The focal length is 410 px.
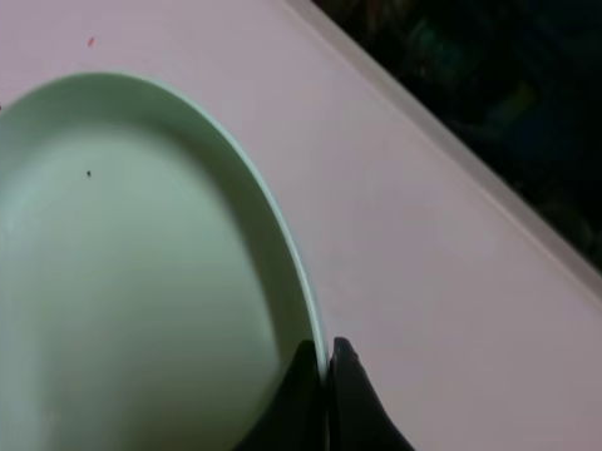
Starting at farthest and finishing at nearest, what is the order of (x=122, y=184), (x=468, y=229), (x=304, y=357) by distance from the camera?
1. (x=468, y=229)
2. (x=122, y=184)
3. (x=304, y=357)

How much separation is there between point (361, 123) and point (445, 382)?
36.0 centimetres

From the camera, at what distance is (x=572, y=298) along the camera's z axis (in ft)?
1.578

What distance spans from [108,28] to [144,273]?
0.493 meters

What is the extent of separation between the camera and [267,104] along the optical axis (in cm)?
49.7

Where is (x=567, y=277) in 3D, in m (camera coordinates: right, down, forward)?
(0.328, 0.064, 0.483)

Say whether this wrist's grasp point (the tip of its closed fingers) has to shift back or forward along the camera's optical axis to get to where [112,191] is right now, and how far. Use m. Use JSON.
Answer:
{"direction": "forward", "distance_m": 0.049}

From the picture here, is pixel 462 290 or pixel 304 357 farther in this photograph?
pixel 462 290

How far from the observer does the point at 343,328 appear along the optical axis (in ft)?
1.802

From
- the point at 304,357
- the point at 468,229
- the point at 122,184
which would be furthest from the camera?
the point at 468,229

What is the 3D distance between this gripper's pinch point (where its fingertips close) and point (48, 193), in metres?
0.124

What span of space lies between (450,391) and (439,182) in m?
0.285

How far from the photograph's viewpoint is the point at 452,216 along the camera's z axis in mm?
486

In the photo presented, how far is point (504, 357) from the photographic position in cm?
51.3

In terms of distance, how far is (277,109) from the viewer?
1.628 ft

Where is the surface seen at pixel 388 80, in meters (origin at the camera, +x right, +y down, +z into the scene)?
(0.104, -0.172, 0.478)

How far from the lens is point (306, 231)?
0.524 m

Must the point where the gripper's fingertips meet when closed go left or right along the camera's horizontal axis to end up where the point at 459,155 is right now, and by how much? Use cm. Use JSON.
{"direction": "right", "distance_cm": 18.6}

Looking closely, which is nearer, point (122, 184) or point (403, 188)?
point (122, 184)

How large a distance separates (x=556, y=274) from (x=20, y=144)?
0.535 metres

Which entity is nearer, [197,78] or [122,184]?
[122,184]

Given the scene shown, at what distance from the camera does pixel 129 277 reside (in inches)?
5.56

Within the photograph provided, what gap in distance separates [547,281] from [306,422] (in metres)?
0.518

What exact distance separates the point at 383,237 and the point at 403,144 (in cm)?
11.6

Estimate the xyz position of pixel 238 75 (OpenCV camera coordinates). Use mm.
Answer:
(-75, -182, 496)

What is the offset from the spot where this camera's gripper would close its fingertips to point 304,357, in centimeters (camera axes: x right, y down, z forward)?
(-0.3, -0.8, -1.4)

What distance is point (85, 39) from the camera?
52.2cm
